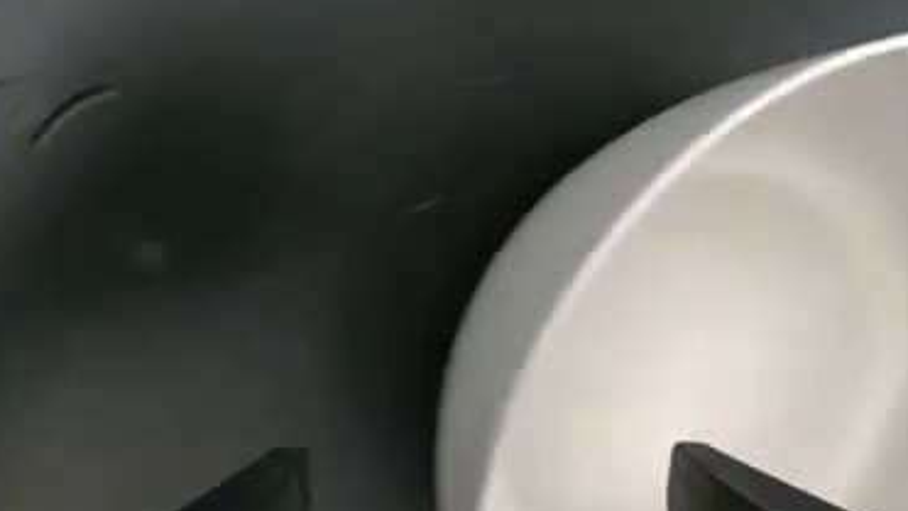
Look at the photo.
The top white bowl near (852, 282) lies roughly 13 centimeters from the fingertips.
